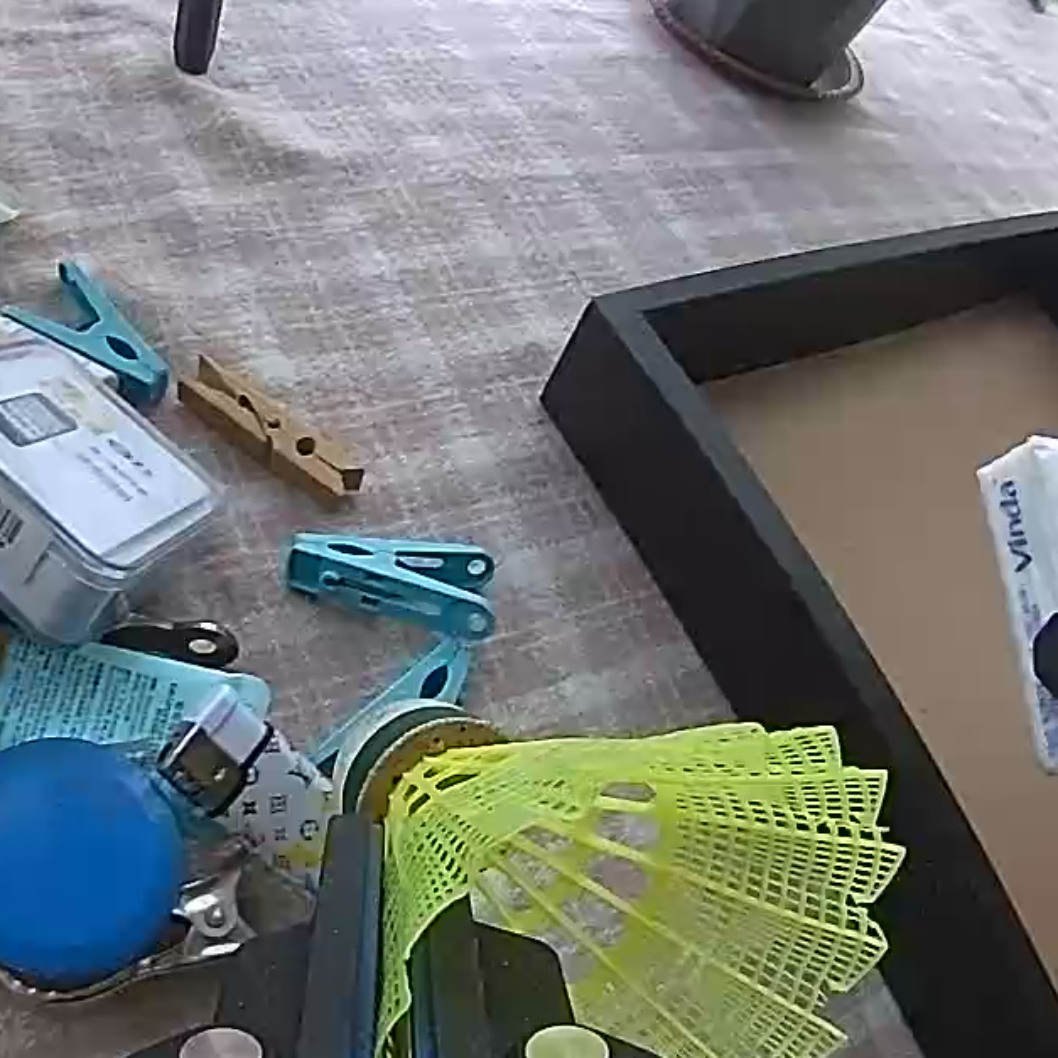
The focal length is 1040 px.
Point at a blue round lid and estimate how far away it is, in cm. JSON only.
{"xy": [61, 858], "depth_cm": 18.4}
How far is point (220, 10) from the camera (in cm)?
35.4
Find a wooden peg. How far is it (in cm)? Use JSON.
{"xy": [248, 415], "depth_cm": 27.5}
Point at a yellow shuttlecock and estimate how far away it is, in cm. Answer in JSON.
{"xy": [709, 873], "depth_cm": 13.0}
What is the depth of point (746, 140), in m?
0.424
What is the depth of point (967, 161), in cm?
48.4
